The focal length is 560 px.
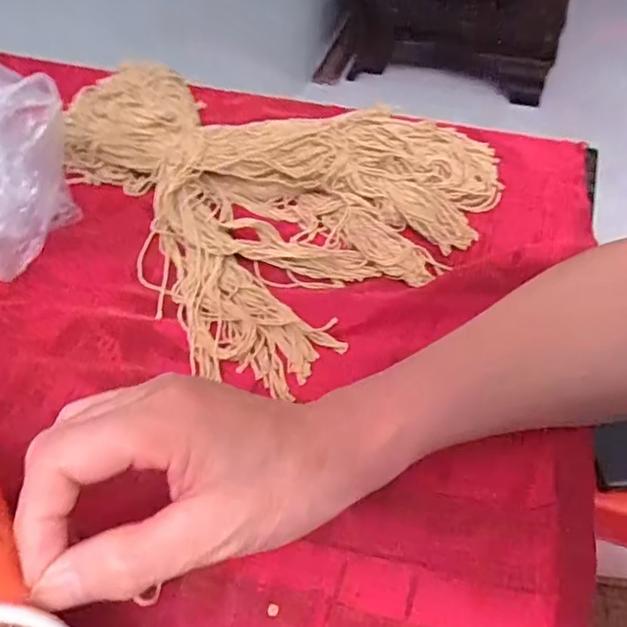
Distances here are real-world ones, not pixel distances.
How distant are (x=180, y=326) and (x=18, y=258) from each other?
14.2 centimetres

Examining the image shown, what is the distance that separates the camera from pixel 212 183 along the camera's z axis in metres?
0.47

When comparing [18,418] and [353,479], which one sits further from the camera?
[18,418]

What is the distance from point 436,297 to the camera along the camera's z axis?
39.2 cm

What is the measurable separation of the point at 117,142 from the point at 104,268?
0.12 meters

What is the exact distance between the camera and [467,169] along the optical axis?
0.46 metres

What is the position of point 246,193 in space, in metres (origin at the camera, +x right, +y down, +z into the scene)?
(-0.056, -0.100, 0.471)

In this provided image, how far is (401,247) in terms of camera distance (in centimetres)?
42.0

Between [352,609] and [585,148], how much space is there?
44.1cm

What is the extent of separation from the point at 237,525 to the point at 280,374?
14.6 centimetres

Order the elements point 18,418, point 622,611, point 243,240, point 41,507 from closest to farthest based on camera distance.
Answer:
1. point 41,507
2. point 18,418
3. point 243,240
4. point 622,611

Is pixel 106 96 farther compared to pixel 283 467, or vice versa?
pixel 106 96

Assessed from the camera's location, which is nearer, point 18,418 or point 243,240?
point 18,418

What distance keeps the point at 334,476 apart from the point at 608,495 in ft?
1.70

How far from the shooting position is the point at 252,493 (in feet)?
0.75

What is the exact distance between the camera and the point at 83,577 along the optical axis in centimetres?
21.1

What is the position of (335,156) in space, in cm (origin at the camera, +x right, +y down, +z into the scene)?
(1.7, -12.5, 44.8)

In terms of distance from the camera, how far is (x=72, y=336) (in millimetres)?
395

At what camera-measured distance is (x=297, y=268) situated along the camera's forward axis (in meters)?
0.42

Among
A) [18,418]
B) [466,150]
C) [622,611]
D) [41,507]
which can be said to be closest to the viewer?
[41,507]

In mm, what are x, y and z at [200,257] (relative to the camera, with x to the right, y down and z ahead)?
(-87, -43, 429)

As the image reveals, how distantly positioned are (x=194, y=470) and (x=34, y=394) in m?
0.20

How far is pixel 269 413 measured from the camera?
0.25 meters
